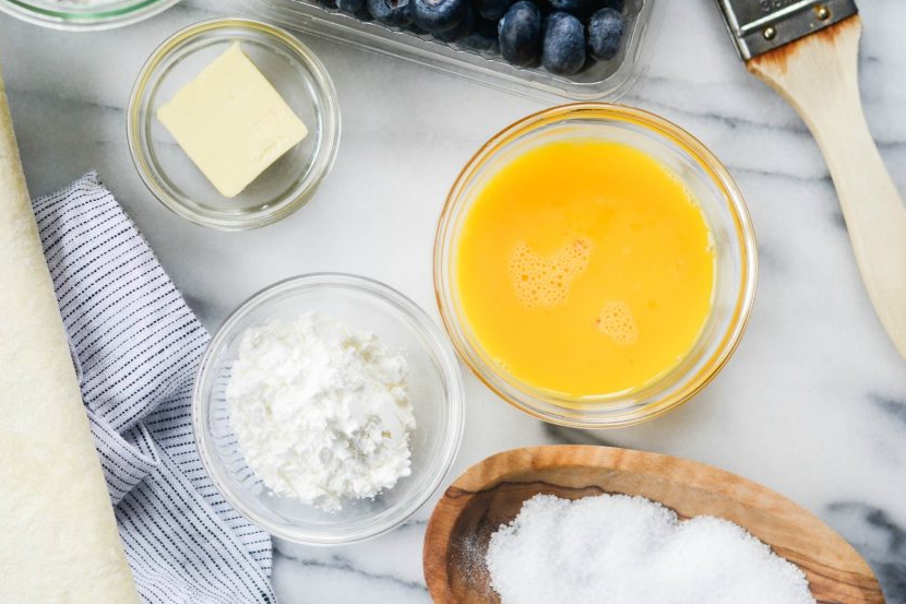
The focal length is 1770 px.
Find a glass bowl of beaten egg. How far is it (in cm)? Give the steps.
Pixel: (593, 267)
Endpoints: (460, 176), (730, 353)
Apparent size = sqrt((730 - 460)^2 + (353 - 176)^2) = 323 px
Real size ≈ 9.0 cm
Distance from the camera = focal length * real size / apparent size = 1770 * 9.0 / 323 = 49.3 cm
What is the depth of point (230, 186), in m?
0.49
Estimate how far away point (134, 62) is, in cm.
51.7
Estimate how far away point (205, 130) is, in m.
0.49
